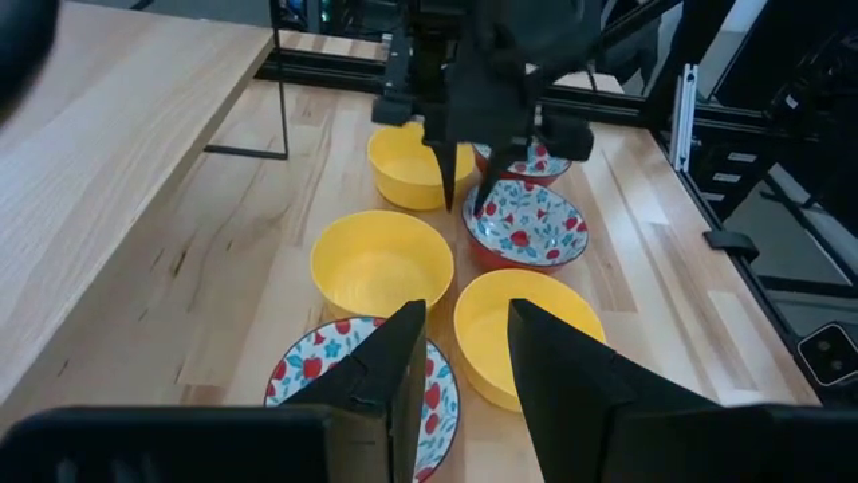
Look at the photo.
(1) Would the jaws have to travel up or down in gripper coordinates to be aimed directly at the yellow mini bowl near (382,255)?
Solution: down
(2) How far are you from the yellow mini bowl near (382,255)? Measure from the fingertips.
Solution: 31.7 centimetres
